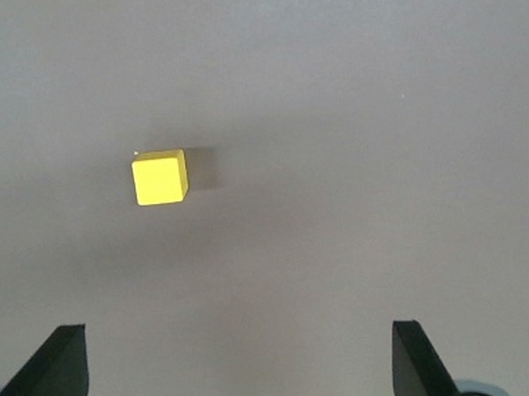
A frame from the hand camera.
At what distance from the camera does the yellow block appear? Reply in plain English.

The depth is 551mm.

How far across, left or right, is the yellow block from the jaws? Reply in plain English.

Should be 108mm left.

